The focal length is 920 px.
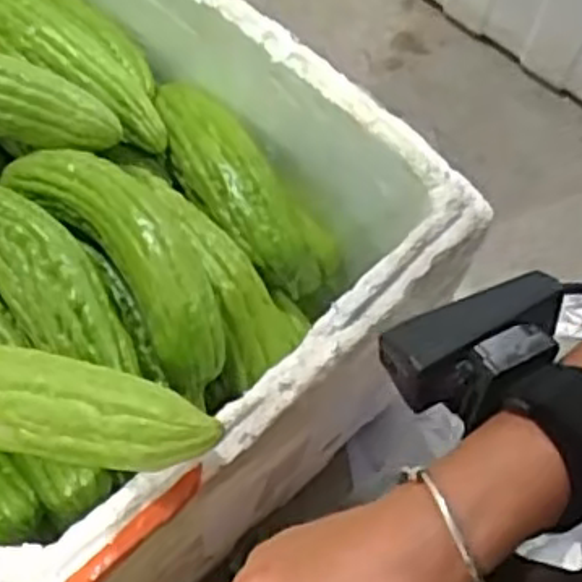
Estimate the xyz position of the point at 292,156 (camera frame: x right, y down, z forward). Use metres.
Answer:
(-0.001, -0.117, 0.822)

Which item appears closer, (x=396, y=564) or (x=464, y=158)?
(x=396, y=564)

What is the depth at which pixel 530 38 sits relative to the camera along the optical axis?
1231 mm

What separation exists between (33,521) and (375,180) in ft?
1.209

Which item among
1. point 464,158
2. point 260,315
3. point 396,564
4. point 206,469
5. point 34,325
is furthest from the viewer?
point 464,158

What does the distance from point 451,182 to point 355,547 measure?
16.54 inches

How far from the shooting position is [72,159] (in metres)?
0.706

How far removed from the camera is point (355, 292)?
629 mm

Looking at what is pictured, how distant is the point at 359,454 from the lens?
92.0 centimetres

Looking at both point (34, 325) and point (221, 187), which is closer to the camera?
point (34, 325)

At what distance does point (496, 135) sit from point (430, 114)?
9.2 cm

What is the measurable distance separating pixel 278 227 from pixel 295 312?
0.069m

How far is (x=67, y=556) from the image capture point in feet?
1.659

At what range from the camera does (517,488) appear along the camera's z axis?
13.00 inches

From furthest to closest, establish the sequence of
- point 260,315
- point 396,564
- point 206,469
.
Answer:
1. point 260,315
2. point 206,469
3. point 396,564

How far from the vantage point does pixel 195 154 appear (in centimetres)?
77.9

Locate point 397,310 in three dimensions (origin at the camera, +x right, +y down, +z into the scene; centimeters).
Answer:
(7.1, 1.4, 64.3)

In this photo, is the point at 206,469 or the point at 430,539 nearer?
the point at 430,539

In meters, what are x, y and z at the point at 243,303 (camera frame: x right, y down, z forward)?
(-0.036, 0.010, 0.683)

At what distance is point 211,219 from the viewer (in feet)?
2.452

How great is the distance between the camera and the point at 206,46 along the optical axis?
834mm

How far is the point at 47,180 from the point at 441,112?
0.680 meters

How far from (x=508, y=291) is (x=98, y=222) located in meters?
0.378
